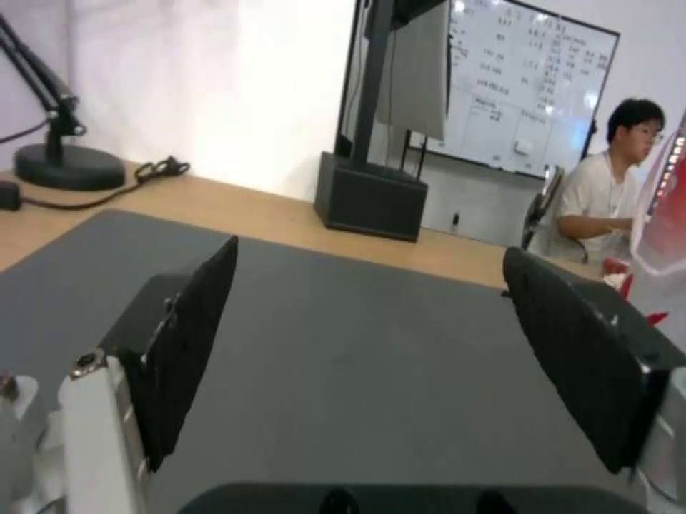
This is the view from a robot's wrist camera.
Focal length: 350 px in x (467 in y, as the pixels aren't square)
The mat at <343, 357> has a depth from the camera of 33.4cm.
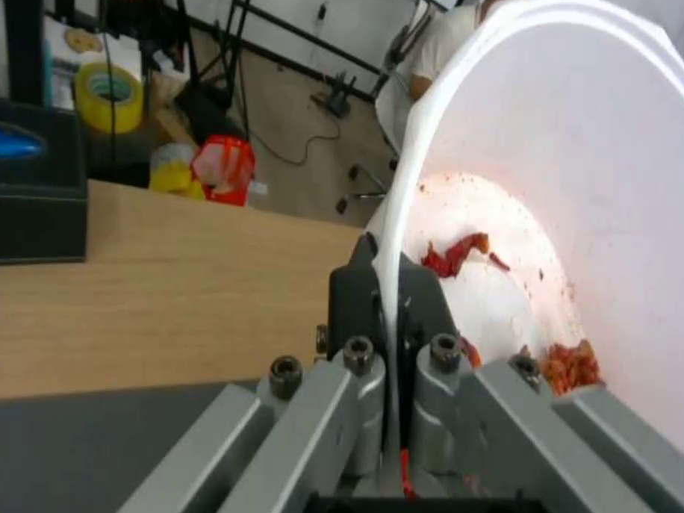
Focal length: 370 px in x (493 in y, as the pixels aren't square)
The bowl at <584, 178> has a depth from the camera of 20.0cm.
